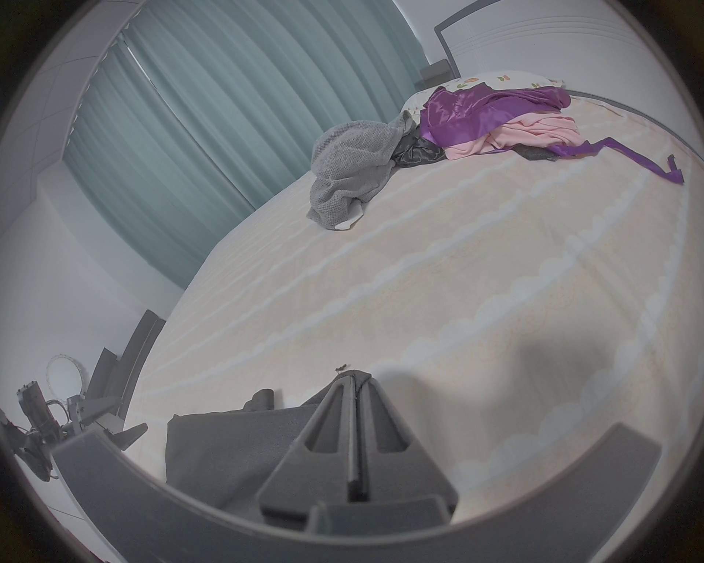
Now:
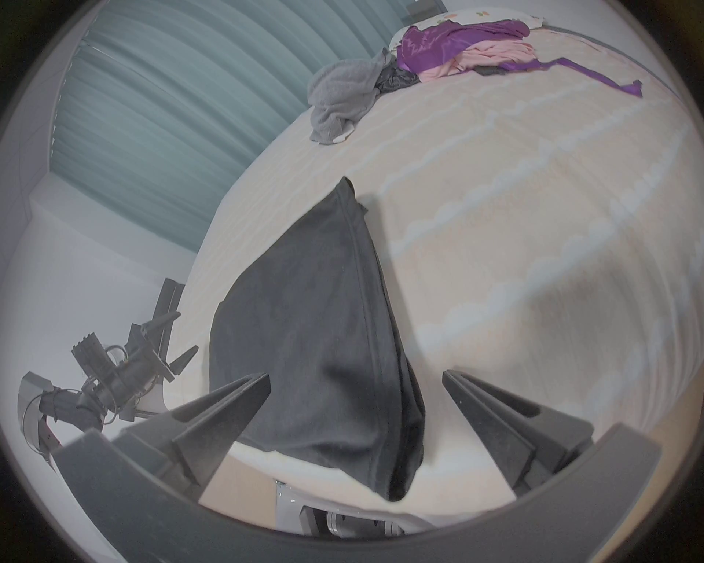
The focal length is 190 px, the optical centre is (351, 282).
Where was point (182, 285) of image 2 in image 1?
[162, 321]
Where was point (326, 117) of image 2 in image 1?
[329, 195]
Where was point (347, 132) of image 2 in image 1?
[354, 217]
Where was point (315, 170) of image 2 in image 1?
[307, 265]
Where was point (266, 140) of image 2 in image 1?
[269, 192]
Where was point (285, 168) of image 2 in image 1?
[276, 241]
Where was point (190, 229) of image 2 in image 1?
[180, 265]
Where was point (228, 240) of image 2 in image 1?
[203, 311]
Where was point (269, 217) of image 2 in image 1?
[245, 313]
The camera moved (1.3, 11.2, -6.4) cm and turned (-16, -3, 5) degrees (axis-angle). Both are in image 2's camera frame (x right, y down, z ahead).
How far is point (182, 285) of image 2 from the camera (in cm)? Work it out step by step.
Same point in image 1: (162, 321)
Lens distortion: too large to triangulate
Depth by eye ≈ 183.0 cm
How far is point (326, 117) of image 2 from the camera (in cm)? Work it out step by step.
Same point in image 1: (329, 195)
Lens distortion: too large to triangulate
Depth by eye ≈ 27.4 cm
